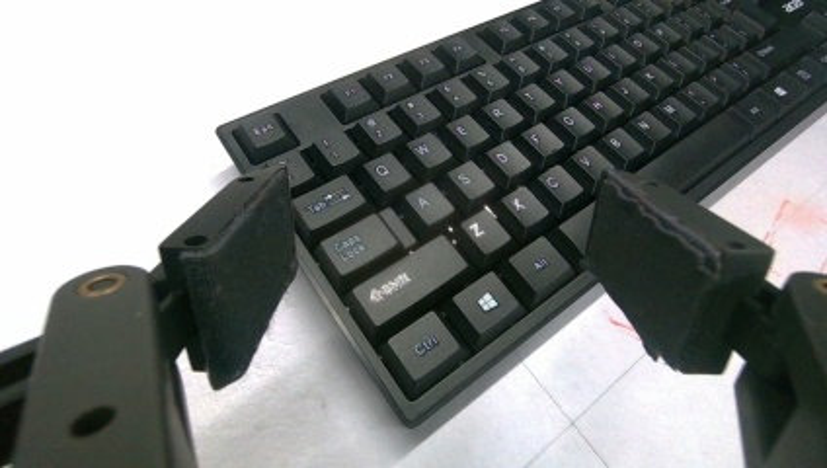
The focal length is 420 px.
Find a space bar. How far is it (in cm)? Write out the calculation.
Location: (701, 151)
Opposite edges: (687, 139), (710, 171)
Size in the image = √((710 - 687)² + (171 - 139)²) = 39 px
Actual size ≈ 1.6 cm
Depth = focal length · actual size / size in the image = 420 · 1.6 / 39 = 17.2 cm
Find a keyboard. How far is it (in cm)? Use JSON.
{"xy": [445, 151], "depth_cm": 15.8}
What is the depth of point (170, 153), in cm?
17.1
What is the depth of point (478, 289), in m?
0.133
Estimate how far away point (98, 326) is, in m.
0.061
